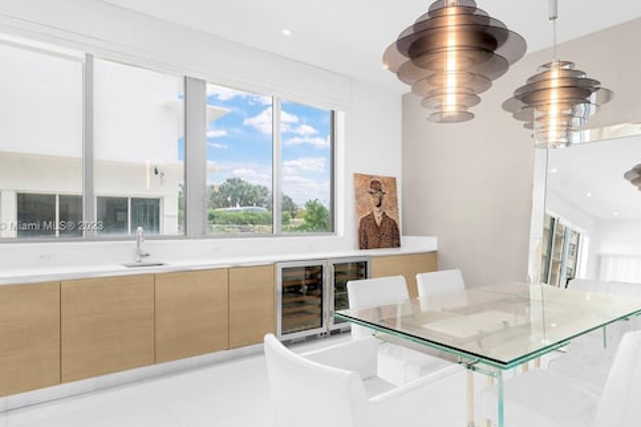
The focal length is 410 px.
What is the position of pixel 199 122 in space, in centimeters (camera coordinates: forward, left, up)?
(387, 108, 82)

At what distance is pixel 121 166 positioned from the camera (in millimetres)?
3537

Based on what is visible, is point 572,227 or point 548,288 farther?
point 572,227

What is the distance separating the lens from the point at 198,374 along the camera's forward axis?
313 centimetres

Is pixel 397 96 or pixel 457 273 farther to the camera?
pixel 397 96

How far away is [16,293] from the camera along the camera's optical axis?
8.49 feet

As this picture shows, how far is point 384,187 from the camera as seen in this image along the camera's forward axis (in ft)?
16.4

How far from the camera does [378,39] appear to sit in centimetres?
368

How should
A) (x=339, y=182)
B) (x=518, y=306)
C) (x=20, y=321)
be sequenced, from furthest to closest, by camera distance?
1. (x=339, y=182)
2. (x=20, y=321)
3. (x=518, y=306)

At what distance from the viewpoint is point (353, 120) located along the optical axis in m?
4.78

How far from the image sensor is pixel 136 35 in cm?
347

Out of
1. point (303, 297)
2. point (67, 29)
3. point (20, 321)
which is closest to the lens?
point (20, 321)

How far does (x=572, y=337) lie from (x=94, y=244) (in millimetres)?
3232

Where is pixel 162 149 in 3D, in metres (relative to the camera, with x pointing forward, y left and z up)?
(3.72, 1.35, 0.55)

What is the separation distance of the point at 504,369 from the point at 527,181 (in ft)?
9.86

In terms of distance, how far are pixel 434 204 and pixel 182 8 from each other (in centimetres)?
316

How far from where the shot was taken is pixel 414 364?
3045 mm

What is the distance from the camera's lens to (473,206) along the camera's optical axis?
4.33 metres

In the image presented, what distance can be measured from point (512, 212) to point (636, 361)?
2994mm

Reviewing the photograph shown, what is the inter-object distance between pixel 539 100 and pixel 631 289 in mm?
1631

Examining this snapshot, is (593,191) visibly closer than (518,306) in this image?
No

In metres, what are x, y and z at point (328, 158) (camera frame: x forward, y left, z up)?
(4.82, -0.11, 0.64)

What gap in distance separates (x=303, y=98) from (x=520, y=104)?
2604 mm
